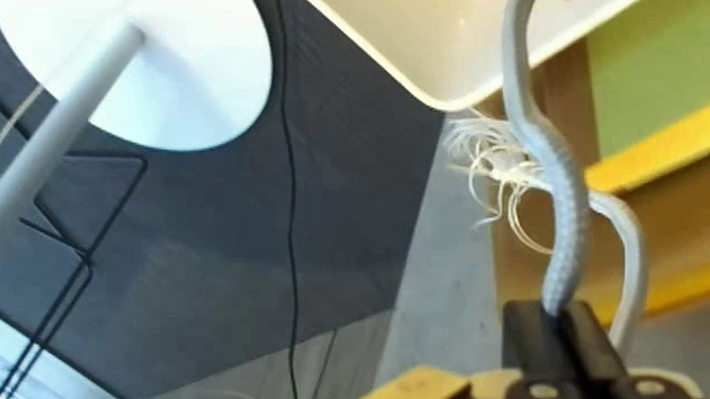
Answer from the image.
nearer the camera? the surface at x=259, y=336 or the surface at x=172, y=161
surface at x=172, y=161
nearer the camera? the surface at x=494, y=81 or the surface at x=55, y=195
surface at x=494, y=81
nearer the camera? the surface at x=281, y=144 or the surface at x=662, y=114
surface at x=662, y=114
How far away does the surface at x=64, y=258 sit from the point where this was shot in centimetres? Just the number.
230
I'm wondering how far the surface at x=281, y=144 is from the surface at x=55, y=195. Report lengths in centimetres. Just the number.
68
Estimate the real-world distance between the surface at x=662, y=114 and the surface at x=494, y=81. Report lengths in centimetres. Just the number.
11
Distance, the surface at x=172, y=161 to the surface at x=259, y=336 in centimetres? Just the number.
63
